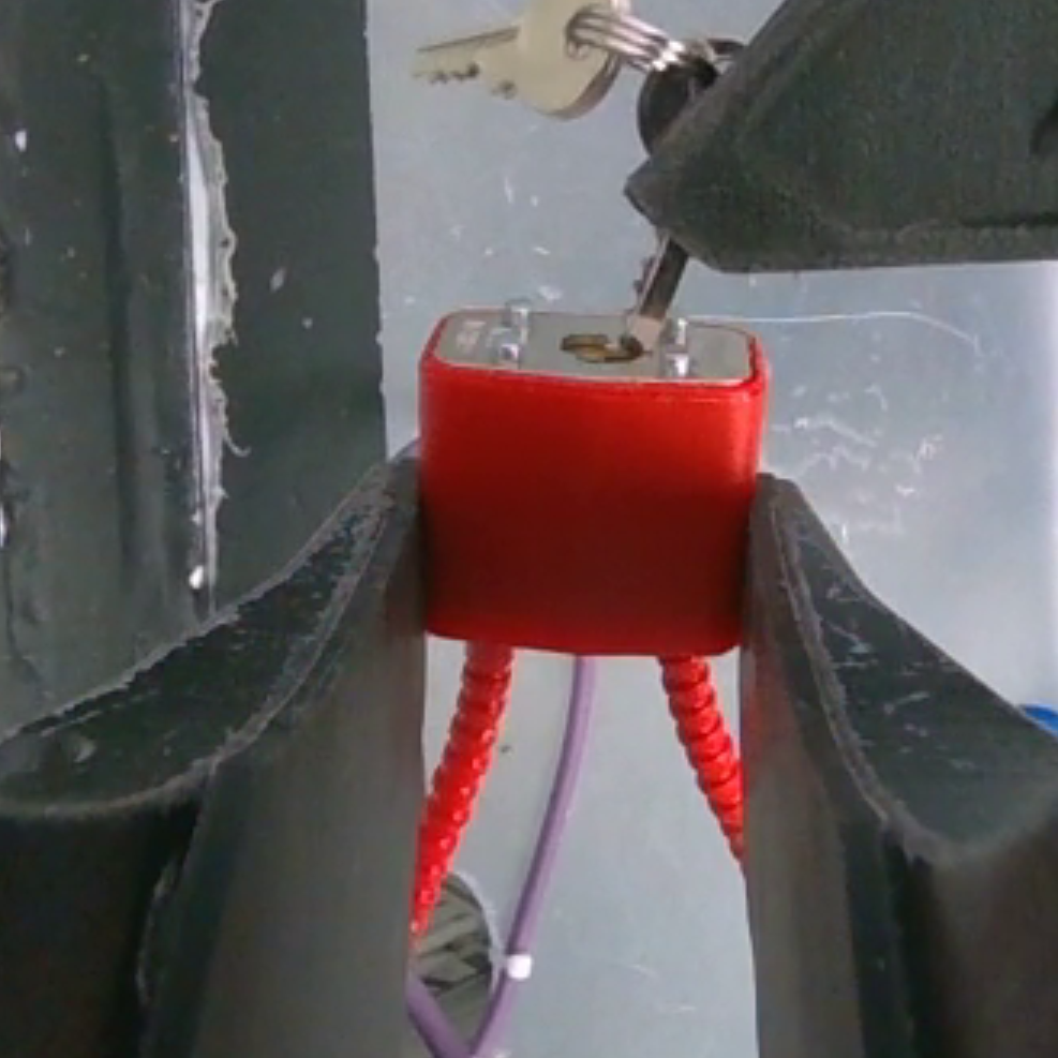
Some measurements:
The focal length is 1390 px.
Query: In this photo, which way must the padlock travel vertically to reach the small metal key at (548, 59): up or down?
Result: up
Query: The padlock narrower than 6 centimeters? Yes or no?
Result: yes
